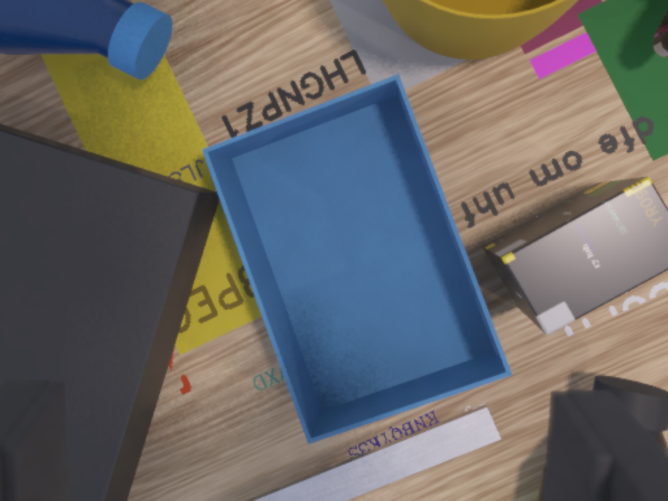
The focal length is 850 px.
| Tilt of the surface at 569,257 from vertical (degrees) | 90 degrees |
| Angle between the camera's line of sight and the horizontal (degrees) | 84 degrees |
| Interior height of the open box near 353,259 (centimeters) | 4.6cm |
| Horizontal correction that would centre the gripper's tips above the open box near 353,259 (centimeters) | 1.7cm |
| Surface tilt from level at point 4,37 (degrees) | 62 degrees |
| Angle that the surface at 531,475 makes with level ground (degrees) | 0 degrees |
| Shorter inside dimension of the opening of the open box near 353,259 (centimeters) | 8.0cm |
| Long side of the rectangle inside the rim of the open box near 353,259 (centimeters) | 12.0cm |
